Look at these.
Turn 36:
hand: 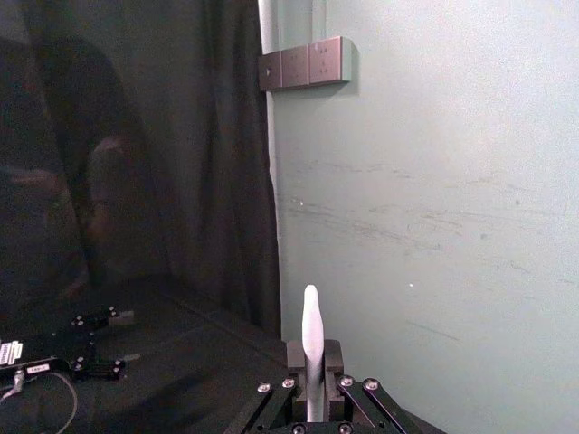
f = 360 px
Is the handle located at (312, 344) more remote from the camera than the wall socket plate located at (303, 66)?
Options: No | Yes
No
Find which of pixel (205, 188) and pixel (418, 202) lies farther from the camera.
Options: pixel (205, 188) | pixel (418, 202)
pixel (205, 188)
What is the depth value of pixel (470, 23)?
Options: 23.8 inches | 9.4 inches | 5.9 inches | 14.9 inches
23.8 inches
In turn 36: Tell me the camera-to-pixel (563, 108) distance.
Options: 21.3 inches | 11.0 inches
21.3 inches
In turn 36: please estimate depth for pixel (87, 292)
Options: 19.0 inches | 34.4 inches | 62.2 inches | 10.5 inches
34.4 inches
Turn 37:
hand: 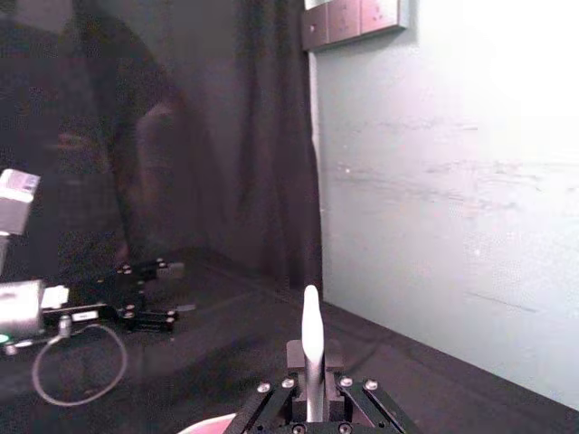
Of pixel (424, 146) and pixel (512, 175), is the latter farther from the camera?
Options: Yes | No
No
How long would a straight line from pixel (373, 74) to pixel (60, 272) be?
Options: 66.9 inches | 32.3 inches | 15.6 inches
32.3 inches
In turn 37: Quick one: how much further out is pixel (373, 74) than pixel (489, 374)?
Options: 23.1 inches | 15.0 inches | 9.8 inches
15.0 inches
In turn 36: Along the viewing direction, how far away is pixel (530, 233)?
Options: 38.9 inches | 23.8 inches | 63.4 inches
23.8 inches
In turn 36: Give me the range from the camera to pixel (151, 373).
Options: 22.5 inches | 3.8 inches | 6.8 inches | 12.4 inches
22.5 inches
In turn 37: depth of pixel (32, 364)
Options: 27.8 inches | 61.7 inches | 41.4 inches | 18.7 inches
18.7 inches
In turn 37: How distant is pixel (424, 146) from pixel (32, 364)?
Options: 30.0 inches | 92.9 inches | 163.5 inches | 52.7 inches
30.0 inches
